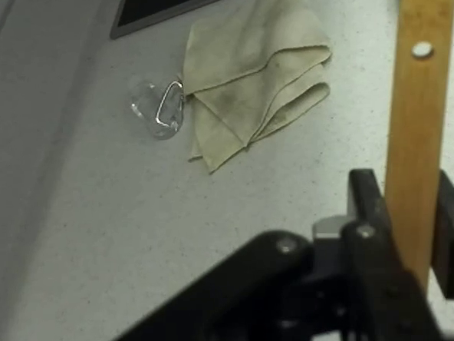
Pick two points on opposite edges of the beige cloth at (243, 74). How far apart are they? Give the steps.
Actual span ≈ 14.6 cm
Opposite edges: (190, 104), (322, 31)
Apparent span = √((322 − 190)² + (104 − 31)²) = 151 px
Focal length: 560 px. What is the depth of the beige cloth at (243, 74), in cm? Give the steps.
Depth = focal length × actual span / apparent span = 560 × 14.6 / 151 = 54.1 cm
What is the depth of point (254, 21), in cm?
54.8
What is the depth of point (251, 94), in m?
0.51
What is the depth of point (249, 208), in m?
0.45
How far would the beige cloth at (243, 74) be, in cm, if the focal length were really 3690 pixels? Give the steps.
Depth = focal length × actual span / apparent span = 3690 × 14.6 / 151 = 356.8 cm
